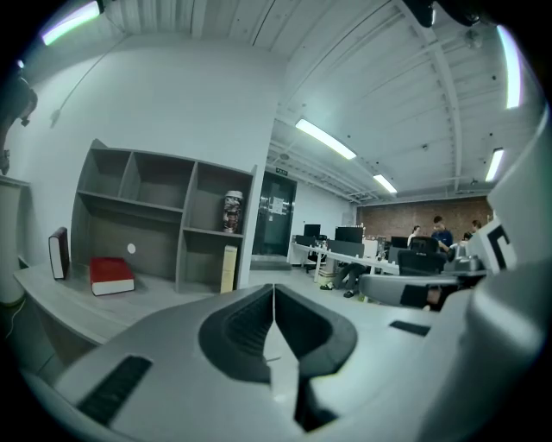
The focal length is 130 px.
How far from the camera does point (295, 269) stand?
3.257m

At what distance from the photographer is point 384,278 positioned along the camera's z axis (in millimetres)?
101

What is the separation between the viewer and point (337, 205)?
4.225 m

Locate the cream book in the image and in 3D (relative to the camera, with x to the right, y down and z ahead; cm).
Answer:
(228, 268), at (-17.5, 18.1, 46.6)

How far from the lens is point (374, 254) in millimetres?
1647

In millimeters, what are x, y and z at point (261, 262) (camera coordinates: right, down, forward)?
(-314, 993, 3035)

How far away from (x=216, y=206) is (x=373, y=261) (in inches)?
79.69

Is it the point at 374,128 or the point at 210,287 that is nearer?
the point at 210,287

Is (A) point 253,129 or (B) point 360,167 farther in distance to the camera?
(B) point 360,167

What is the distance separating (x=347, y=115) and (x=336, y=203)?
3.120 metres

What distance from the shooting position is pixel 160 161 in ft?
1.374

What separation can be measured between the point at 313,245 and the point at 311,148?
208.1cm

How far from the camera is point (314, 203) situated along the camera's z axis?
3830 millimetres

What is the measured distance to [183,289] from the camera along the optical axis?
450 mm

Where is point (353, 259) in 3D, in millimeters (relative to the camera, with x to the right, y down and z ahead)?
(1237, 611, 1829)

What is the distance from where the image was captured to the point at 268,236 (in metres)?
3.384

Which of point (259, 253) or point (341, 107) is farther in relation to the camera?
point (259, 253)

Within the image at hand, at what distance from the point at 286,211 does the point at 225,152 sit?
3.057m

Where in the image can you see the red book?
(113, 274)
